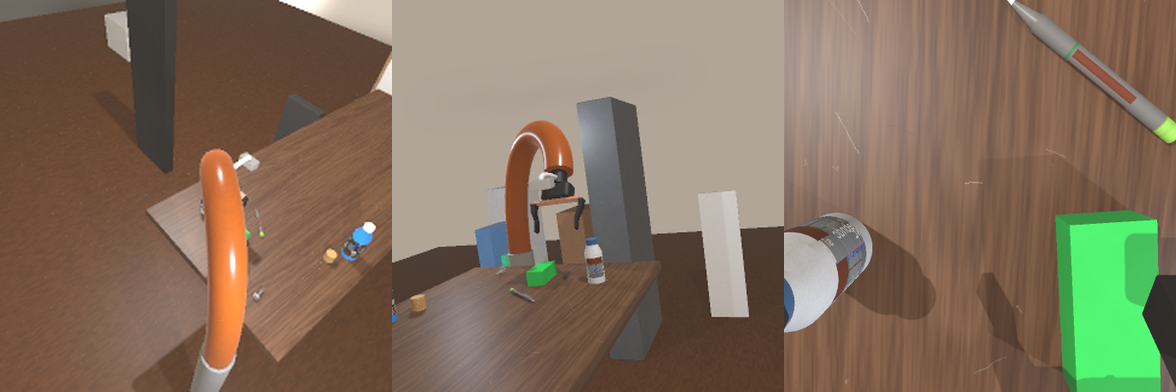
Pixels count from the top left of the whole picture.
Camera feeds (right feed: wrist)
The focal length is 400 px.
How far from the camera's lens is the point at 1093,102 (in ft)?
0.799

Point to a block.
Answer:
(1107, 306)

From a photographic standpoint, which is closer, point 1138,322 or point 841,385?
point 1138,322

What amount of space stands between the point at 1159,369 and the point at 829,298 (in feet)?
0.584

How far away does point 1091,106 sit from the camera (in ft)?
0.800

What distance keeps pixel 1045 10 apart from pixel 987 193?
11.3cm

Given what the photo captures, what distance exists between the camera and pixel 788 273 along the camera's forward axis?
15.7cm

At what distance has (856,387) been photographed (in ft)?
0.849

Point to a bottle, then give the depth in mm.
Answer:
(796,269), 161 mm

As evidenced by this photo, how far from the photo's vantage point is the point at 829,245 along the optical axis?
0.618ft

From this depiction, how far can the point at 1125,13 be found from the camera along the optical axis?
0.783 ft

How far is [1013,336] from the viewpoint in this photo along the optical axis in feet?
0.844

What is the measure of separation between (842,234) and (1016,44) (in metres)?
0.149

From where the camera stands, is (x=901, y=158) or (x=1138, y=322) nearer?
(x=1138, y=322)

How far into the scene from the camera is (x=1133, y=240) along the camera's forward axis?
21.4 centimetres

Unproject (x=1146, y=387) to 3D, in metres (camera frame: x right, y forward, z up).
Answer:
(0.091, 0.223, -0.105)

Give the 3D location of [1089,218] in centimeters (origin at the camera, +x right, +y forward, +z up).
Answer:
(6.2, 23.1, -1.3)

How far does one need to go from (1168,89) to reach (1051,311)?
153 millimetres

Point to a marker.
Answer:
(1098, 73)
